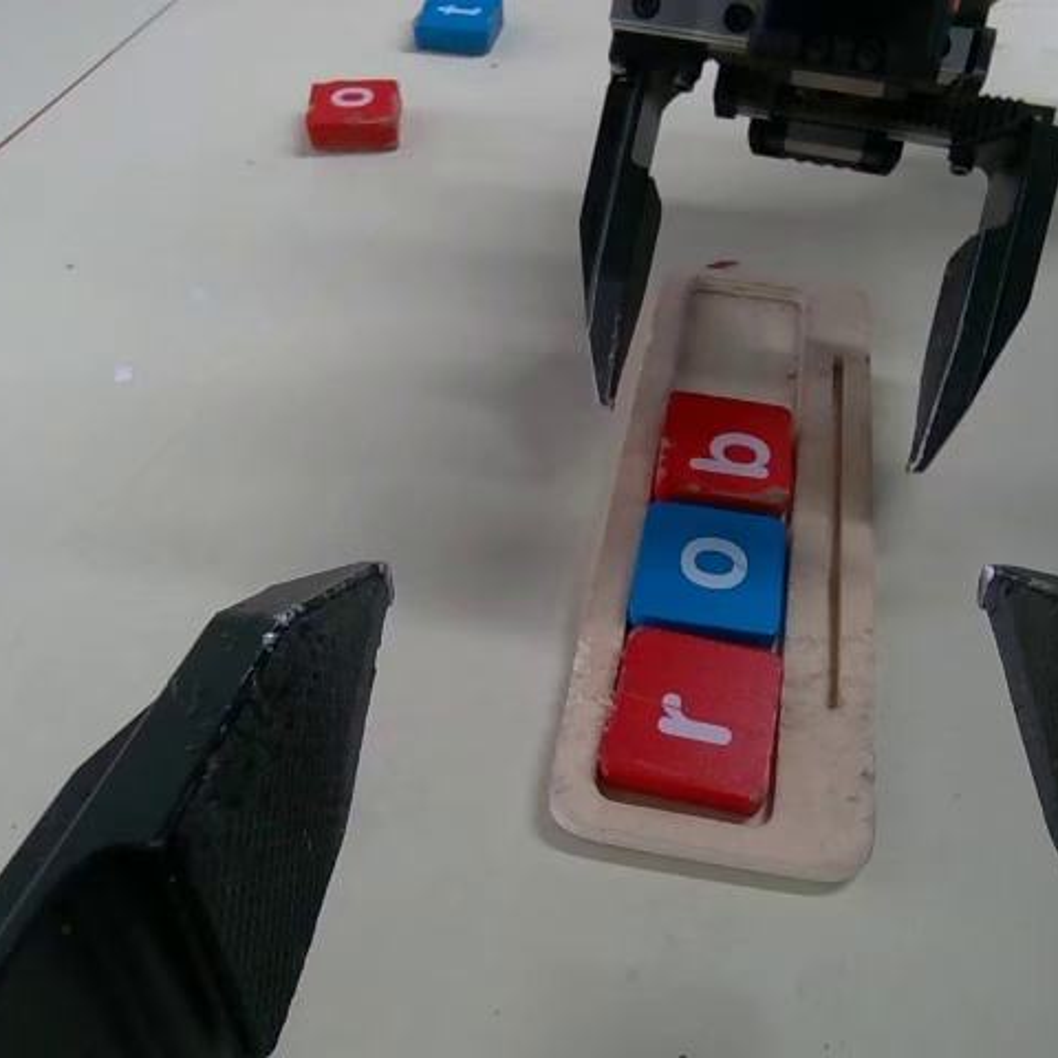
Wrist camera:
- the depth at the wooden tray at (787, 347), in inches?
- Around 9.1in
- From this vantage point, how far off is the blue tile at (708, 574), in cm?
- Around 17.6cm
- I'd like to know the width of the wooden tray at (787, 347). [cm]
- Around 5.6cm
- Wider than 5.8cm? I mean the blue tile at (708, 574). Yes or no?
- No
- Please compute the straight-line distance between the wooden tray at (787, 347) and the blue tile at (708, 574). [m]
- Around 0.085m
